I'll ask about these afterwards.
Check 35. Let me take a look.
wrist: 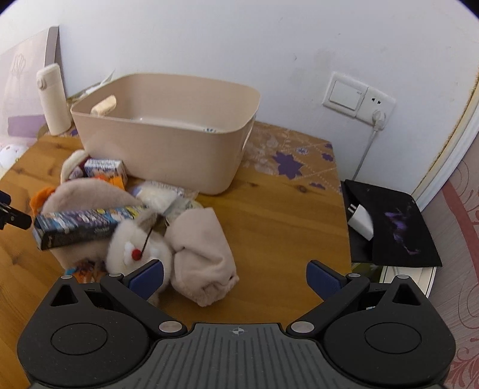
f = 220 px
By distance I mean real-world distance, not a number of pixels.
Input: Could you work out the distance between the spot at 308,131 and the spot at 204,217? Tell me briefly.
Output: Somewhere around 39.8cm.
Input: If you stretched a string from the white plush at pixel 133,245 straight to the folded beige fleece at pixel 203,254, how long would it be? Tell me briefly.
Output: 6.5cm
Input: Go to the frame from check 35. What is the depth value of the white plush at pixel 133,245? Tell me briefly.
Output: Approximately 18.0cm.
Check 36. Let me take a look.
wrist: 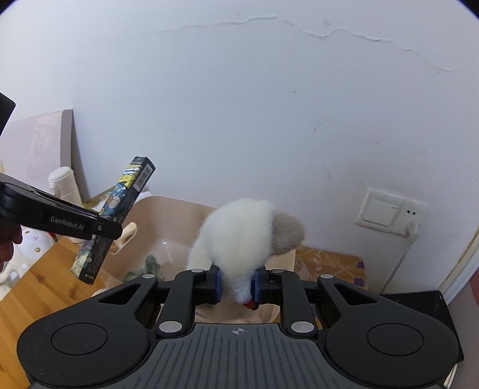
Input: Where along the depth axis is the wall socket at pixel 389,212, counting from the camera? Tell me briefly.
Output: I'd estimate 39.7cm.
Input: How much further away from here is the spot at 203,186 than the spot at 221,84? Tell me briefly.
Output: My estimate is 12.3cm.
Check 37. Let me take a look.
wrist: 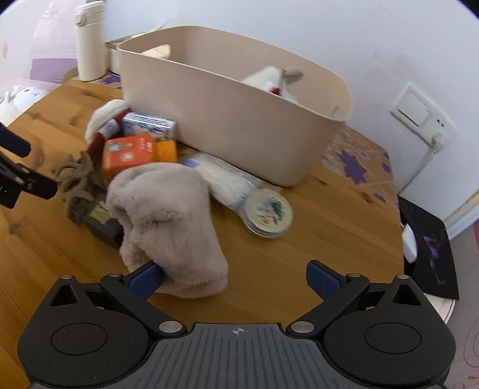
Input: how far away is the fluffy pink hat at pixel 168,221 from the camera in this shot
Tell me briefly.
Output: Roughly 12.9cm.
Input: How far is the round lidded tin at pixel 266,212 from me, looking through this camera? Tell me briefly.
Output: Roughly 22.0cm from the viewpoint.
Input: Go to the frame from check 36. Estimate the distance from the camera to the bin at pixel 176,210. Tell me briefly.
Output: I'd estimate 40.6cm.
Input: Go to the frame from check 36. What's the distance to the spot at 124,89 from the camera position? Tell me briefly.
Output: Roughly 40.0cm.
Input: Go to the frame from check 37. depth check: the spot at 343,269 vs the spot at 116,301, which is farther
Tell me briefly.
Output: The spot at 343,269, I'd say.
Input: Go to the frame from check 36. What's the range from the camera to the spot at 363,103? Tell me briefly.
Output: I'd say 31.5cm.
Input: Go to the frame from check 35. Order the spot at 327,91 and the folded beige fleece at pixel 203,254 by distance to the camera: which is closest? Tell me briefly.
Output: Pretty sure it's the folded beige fleece at pixel 203,254.
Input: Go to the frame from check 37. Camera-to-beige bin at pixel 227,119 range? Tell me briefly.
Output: I'd say 20.7cm.
